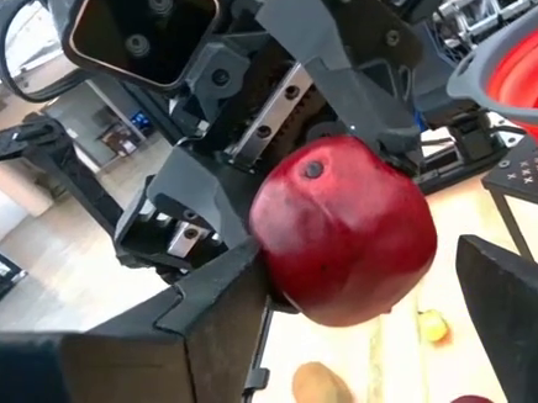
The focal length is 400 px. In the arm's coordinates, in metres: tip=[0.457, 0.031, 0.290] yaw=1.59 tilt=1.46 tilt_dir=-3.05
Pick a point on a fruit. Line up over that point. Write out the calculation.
Fruit: at (341, 222)
Spot straight below the gripper: (360, 251)
Gap right in the picture: about 0.005 m, after correcting for the viewing angle (in raw pixels, the point is left of the landing spot)
Gap up in the picture: about -0.013 m, after correcting for the viewing angle (in raw pixels, the point is above the landing spot)
Picture right, in the arm's axes = (cos(yaw), sin(yaw)) = (cos(1.59), sin(1.59)) = (-0.019, 1.000)
Picture up, in the arm's axes = (-sin(yaw), cos(yaw)) = (-1.000, -0.019)
Move = gap right * picture right + gap up * picture up = 0.005 * (-0.019, 1.000) + (-0.013) * (-1.000, -0.019) = (0.013, 0.005) m
New position = tip + move = (0.457, 0.031) + (0.013, 0.005) = (0.470, 0.036) m
Length of the move = sqrt(0.013^2 + 0.005^2) = 0.014 m
Lined up already (within 0.02 m)? 0.014 < 0.02, so yes
